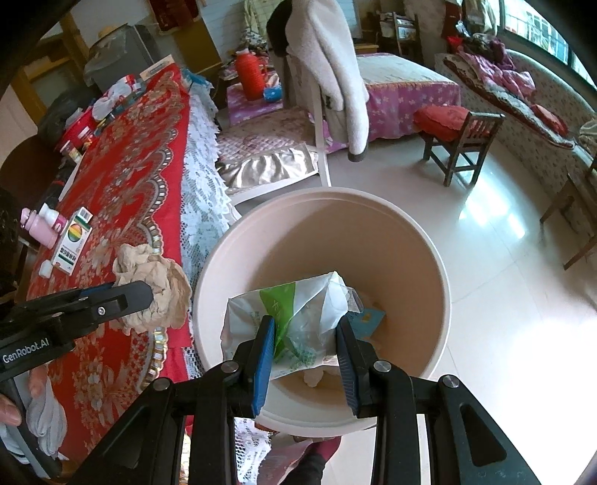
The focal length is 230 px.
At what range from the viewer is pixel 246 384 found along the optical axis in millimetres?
72

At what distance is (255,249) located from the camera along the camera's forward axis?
304 millimetres

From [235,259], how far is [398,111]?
1400 millimetres

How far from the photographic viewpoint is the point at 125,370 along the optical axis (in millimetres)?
162

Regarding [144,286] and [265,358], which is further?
[144,286]

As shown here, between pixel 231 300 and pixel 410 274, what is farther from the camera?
pixel 410 274

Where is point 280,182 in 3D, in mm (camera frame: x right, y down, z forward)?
(-67, -282, 745)

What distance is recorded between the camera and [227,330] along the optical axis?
0.135 meters

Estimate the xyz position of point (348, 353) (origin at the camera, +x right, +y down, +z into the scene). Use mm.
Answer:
(20, 36, 87)

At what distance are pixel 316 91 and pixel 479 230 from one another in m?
1.013

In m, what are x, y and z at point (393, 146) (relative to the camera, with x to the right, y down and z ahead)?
(0.600, -0.768, 1.260)

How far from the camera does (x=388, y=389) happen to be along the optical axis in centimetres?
6.4

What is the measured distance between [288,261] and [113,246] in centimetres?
27.8

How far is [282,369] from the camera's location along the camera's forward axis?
112 mm

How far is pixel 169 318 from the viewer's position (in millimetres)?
136

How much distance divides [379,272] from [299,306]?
0.251 metres

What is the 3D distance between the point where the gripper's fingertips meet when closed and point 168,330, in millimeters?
146

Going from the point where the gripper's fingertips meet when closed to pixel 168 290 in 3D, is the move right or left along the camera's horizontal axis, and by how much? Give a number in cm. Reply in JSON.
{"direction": "left", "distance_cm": 8.9}

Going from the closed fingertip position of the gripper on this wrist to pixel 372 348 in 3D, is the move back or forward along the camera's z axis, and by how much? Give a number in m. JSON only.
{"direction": "back", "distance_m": 0.038}

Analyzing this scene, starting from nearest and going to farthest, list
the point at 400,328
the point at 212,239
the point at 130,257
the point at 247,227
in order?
1. the point at 130,257
2. the point at 247,227
3. the point at 400,328
4. the point at 212,239

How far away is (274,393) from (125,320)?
0.635 feet

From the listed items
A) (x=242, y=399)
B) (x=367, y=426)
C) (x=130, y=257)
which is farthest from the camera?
(x=367, y=426)

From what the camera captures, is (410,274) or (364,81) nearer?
(410,274)

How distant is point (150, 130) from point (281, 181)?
46.0 cm

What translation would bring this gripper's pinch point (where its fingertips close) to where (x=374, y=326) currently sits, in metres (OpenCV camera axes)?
(0.133, 0.075, 0.263)

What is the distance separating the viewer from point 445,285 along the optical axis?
0.185 metres

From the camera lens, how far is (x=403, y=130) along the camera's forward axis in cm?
120.5
